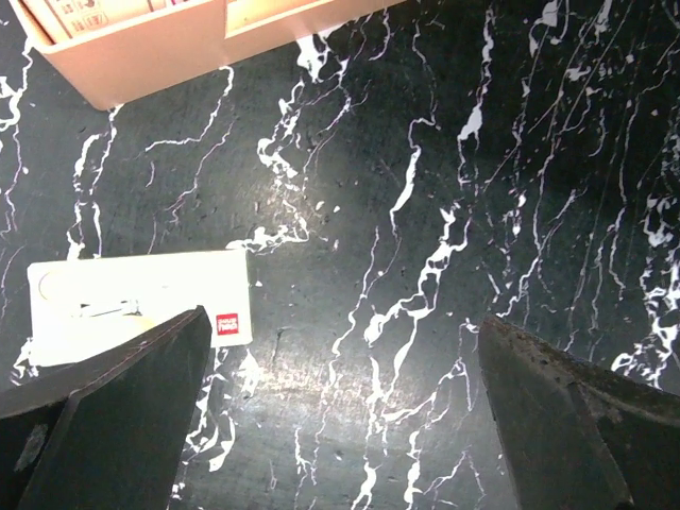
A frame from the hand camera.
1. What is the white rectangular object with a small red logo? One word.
Box
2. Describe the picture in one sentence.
Two dark gripper fingers are spread over a black marble-patterned surface, with a flat white item bearing a red logo at left and a peach-coloured container at the top left.
3. The white box located at (x=140, y=303) is less than 20cm from camera, true? Answer yes or no.
no
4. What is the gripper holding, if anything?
Nothing
5. Does pixel (x=360, y=113) appear closer to the camera than pixel (x=235, y=323) in this picture? Answer yes or no.
no
